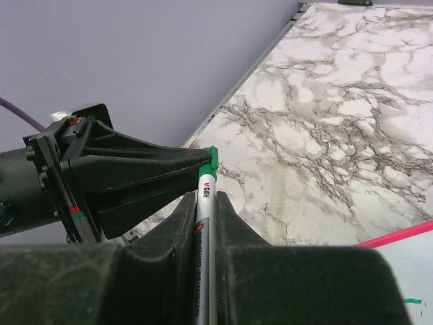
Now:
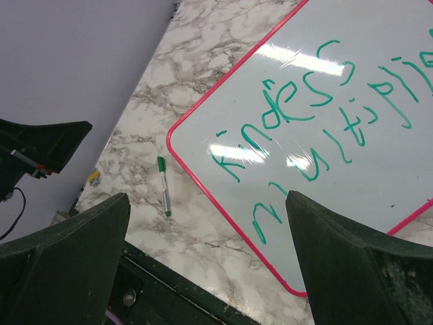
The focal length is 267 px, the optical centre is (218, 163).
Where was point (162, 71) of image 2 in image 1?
[269, 90]
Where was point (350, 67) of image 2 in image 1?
out of view
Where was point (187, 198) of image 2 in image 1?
hidden
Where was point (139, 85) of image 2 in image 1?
[235, 97]
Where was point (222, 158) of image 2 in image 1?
out of view
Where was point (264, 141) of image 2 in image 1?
out of view
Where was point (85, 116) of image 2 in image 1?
[165, 117]
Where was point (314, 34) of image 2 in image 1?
out of view
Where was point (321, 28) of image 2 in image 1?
out of view
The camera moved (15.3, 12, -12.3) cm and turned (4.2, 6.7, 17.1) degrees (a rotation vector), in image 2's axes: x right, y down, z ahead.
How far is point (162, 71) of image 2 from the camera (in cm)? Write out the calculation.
Same point in image 1: (269, 90)
Lens distortion: small
Without the rotation = (269, 90) rotated by (-4.2, -6.7, -17.1) degrees = (217, 104)
Shift in x = 217 − 162 = 55 px
Pixels from centre = 217 − 218 = -1 px
Depth = (focal length × move right − pixels from centre × move ahead) ÷ shift = (267 × 15.3 − (-1) × (-12.3)) ÷ 55 = (4085.1 − 12.3) ÷ 55 = 4072.8 ÷ 55 = 74.1 cm
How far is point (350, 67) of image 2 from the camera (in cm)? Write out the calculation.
Same point in image 1: out of view, so can't triangulate
Depth by eye ≈ 31.4 cm
